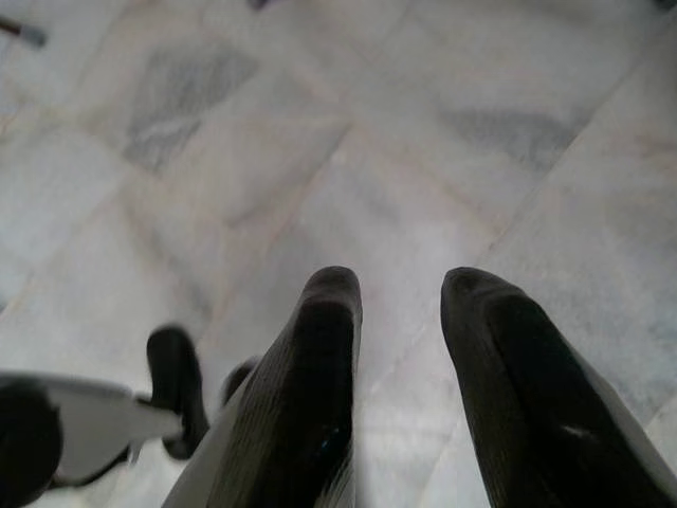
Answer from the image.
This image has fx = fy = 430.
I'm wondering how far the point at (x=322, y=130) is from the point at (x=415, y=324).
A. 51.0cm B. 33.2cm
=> B
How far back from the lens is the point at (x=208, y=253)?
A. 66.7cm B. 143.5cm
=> A
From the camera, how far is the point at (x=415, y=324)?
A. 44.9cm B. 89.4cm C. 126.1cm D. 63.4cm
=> D
